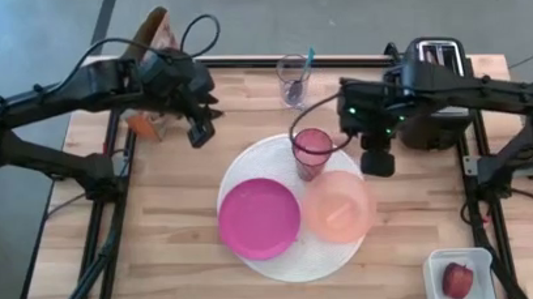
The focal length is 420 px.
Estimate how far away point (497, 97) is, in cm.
61.7
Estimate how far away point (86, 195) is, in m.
0.929
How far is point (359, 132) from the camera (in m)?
0.727
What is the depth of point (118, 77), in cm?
65.9
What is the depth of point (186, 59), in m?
0.688
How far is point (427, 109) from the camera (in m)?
0.624
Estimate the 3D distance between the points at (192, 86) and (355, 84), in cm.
28.6
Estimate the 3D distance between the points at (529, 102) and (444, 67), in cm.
13.9
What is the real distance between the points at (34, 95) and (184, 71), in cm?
23.5
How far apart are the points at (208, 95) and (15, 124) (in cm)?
33.4
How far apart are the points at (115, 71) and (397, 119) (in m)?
0.468
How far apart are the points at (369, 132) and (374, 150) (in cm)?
3.4
